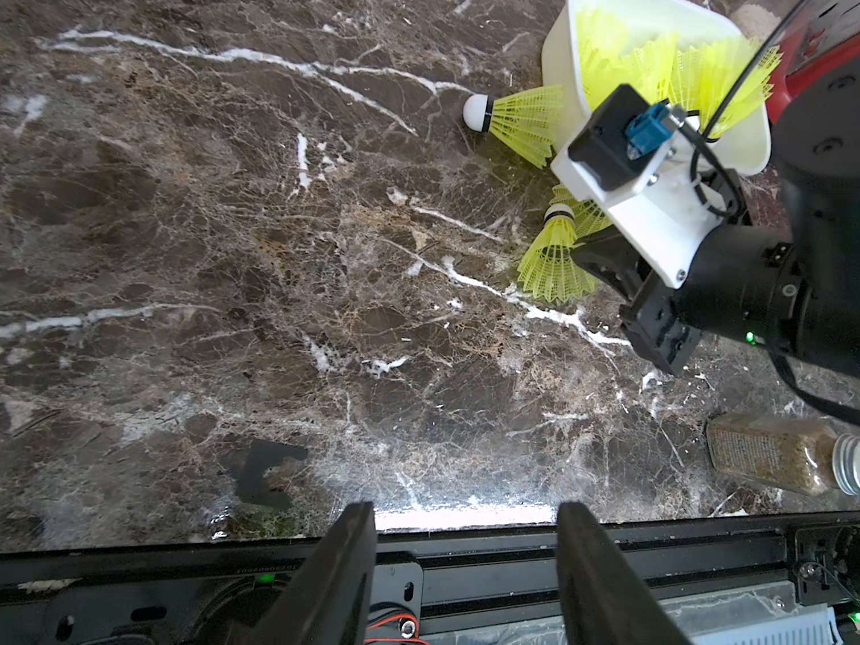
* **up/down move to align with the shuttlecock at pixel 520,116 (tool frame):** 7.4 cm up.
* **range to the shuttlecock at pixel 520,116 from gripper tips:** 29.4 cm.
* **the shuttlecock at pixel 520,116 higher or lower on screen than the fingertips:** Higher.
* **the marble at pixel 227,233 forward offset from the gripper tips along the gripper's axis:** 18.7 cm.
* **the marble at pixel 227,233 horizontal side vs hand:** Left.
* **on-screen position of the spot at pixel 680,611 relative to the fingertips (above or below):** Below.
